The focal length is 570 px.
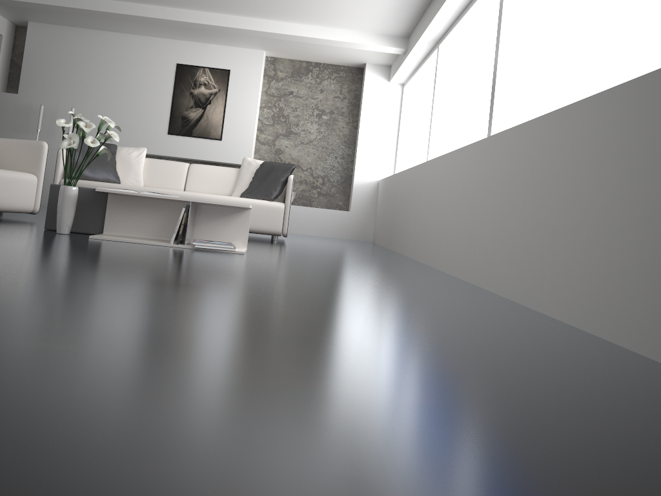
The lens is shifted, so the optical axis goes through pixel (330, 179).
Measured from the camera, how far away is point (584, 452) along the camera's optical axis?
85 centimetres

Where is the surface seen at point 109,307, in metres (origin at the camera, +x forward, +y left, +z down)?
(1.52, 0.59, 0.34)

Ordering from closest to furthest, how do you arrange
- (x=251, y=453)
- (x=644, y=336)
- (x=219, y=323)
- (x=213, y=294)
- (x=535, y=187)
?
(x=251, y=453) < (x=219, y=323) < (x=644, y=336) < (x=213, y=294) < (x=535, y=187)

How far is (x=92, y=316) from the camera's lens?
1.40m

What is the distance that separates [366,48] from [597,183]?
16.8 ft

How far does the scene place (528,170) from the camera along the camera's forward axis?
8.84ft

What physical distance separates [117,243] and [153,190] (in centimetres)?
200

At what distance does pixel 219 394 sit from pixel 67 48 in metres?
8.02

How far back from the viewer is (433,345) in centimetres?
149

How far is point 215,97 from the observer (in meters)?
7.91

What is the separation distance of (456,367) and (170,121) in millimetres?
7133

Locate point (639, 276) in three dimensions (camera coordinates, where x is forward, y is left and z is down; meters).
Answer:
(1.74, -0.94, 0.29)

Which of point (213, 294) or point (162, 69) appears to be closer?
point (213, 294)

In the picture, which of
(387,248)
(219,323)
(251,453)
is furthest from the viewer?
(387,248)

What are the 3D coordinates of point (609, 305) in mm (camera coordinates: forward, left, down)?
(1881, -924, 417)

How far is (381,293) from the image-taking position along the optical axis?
2444 millimetres

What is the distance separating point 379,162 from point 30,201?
182 inches

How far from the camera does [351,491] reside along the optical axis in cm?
65

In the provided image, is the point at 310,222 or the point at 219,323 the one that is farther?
the point at 310,222

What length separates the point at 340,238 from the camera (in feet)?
25.9

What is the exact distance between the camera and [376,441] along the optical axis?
804 mm

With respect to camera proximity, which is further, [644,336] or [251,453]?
[644,336]

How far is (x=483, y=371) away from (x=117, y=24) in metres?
7.40
